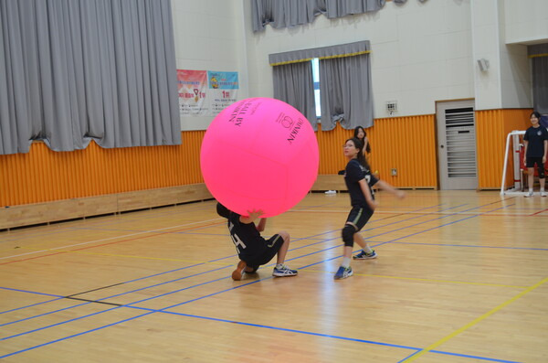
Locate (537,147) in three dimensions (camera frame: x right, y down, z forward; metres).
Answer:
(5.21, -0.67, 12.33)

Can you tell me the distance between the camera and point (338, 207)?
42.7 ft

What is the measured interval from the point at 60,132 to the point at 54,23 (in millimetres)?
2274

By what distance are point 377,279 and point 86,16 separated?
33.8ft

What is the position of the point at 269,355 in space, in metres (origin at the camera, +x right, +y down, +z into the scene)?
(-0.03, 1.12, 4.02)

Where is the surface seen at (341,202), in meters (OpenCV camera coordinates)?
(1.50, 0.47, 13.94)

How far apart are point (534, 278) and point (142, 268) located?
4318mm

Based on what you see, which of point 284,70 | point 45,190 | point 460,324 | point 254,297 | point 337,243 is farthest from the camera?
point 284,70

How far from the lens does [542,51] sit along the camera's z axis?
1445cm

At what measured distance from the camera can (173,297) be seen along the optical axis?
584 centimetres

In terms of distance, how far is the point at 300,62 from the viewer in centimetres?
1692

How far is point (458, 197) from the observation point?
13414 millimetres

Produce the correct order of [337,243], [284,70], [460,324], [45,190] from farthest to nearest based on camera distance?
[284,70] → [45,190] → [337,243] → [460,324]

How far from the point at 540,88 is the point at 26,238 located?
11.7m

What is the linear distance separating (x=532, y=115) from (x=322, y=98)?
226 inches

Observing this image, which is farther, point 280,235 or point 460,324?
point 280,235

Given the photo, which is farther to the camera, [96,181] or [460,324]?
[96,181]

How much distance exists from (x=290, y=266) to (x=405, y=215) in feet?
14.6

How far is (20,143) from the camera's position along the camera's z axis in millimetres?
12516

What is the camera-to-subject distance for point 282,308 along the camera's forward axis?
521 cm

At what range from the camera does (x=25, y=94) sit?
12547mm

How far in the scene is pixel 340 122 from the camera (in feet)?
54.2

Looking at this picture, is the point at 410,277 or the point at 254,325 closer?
the point at 254,325
